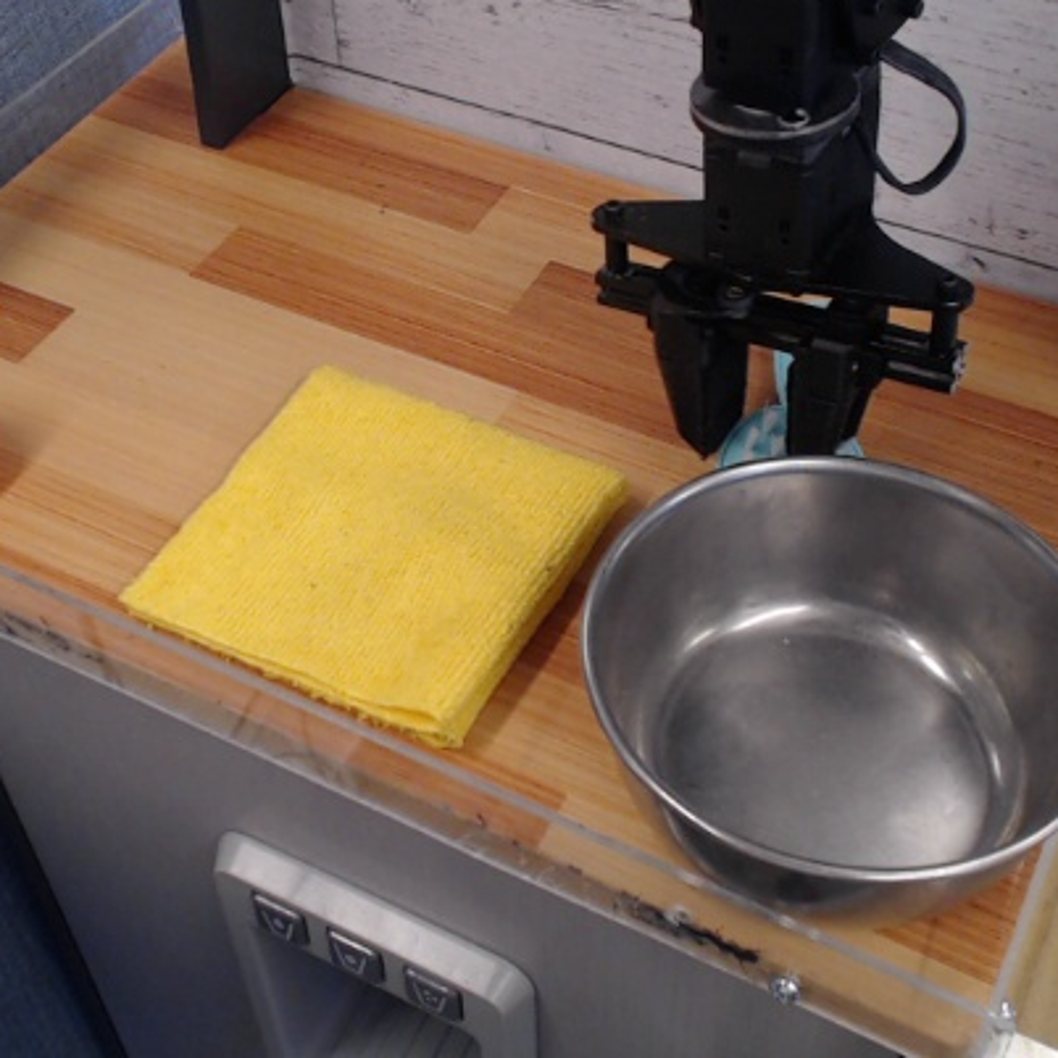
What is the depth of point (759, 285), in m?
0.40
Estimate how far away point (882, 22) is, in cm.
36.5
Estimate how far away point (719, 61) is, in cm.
37.0
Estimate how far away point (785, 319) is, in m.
0.42
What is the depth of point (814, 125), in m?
0.37
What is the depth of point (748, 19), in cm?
35.9
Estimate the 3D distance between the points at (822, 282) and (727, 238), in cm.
2.6
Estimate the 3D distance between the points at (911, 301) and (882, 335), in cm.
2.1
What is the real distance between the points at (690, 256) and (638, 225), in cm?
1.9
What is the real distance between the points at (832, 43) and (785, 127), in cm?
2.1
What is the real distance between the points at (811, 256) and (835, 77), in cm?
4.5
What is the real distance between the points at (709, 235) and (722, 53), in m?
0.05
